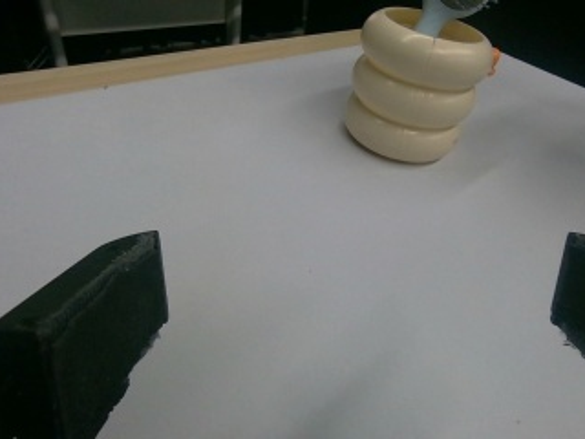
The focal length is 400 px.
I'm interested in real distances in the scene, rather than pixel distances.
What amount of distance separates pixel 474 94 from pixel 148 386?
297mm

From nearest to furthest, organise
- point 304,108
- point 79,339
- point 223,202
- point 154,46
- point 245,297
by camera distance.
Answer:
point 79,339, point 245,297, point 223,202, point 304,108, point 154,46

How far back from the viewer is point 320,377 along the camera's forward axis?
181mm

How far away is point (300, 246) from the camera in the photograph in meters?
0.243

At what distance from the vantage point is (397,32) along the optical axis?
0.273 m

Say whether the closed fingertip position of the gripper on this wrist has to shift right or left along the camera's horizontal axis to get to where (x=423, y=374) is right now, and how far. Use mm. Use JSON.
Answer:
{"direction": "right", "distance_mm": 45}

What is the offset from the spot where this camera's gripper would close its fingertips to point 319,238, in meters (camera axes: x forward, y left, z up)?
(0.137, 0.002, -0.005)

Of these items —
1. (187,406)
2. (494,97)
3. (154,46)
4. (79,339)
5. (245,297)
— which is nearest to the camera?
(79,339)

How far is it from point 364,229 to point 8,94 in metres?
0.332

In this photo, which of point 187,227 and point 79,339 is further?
point 187,227

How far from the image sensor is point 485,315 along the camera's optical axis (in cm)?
22.1

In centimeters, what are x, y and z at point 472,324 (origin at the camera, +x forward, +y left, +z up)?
(21.5, -10.1, -5.9)

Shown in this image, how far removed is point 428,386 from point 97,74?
1.357 feet

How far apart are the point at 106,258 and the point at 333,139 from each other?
28.8cm

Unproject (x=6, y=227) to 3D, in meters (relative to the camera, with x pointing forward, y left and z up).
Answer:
(0.223, 0.152, -0.004)

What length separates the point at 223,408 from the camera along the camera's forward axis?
16.6 cm

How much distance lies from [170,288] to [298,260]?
2.81 inches

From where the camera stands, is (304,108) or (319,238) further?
(304,108)

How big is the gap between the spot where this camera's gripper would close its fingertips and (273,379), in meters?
0.095

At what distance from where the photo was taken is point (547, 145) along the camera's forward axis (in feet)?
1.322

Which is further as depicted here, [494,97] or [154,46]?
[154,46]

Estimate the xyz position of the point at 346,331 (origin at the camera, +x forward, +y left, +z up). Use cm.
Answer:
(20.1, -2.8, -5.8)

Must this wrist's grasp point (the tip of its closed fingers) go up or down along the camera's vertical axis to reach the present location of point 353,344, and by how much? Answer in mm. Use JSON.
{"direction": "down", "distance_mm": 55}

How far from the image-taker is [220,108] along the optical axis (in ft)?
1.158

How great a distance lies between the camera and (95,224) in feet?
0.764

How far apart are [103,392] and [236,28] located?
2.064 meters

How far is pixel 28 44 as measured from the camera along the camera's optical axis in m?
1.336
